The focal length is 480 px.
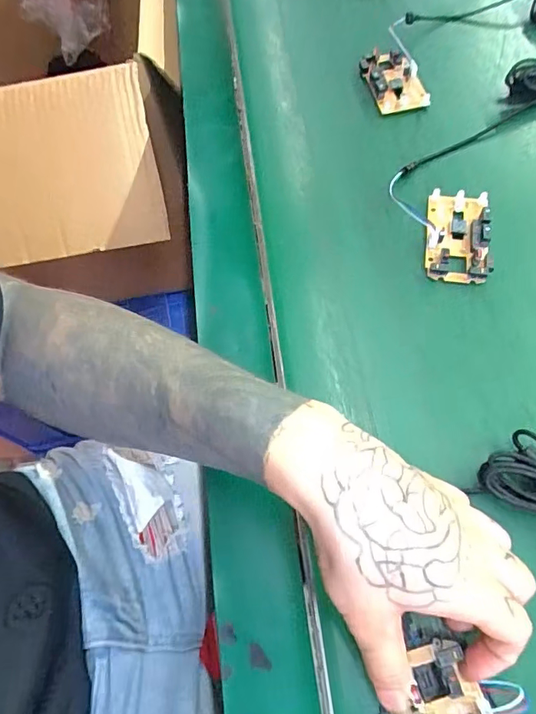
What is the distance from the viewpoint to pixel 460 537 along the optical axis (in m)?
0.211

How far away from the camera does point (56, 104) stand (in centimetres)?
49.1

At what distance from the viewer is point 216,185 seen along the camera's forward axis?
41.8cm

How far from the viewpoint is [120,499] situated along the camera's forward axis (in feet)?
1.454

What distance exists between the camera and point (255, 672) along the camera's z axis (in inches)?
9.95

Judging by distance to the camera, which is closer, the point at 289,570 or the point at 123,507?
the point at 289,570

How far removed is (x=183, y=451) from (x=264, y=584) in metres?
0.094

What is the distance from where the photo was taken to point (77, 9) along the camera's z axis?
0.666 metres

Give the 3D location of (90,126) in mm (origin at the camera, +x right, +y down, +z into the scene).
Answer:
(-182, -236, 488)

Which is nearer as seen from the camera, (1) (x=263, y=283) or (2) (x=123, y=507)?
(1) (x=263, y=283)

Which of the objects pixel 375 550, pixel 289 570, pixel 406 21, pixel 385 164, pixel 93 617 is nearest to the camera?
pixel 375 550

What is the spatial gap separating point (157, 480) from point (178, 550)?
6.8cm

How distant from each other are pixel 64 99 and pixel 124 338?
14.58 inches

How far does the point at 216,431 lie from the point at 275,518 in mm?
91

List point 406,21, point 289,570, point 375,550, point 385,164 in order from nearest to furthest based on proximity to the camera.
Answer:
point 375,550 → point 289,570 → point 385,164 → point 406,21

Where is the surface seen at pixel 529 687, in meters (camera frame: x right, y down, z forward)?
(0.136, 0.172, 0.248)

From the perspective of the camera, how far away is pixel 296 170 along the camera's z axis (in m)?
0.411

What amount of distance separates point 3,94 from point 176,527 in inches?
18.54

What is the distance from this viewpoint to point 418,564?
197 millimetres

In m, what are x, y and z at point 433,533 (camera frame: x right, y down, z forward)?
(0.071, 0.076, 0.204)

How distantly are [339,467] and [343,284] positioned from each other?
0.202 meters

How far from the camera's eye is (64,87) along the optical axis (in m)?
0.492

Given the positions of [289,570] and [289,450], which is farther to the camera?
[289,570]
